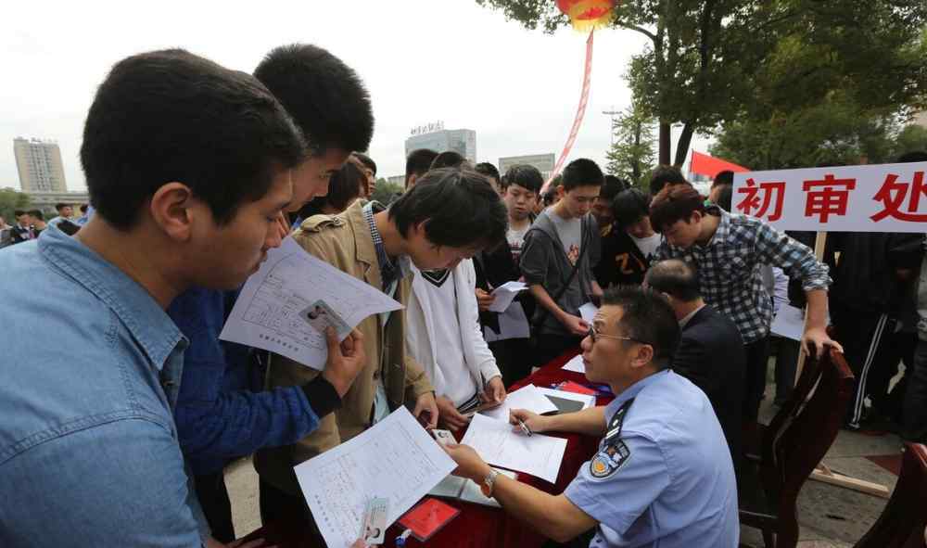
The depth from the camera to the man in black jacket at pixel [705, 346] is 6 feet.
